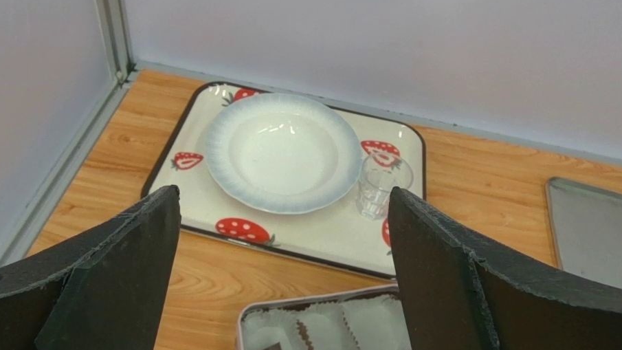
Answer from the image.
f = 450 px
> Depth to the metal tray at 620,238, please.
60.7 centimeters.
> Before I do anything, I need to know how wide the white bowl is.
20.5 centimeters.
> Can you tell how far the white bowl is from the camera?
61.2 centimeters.
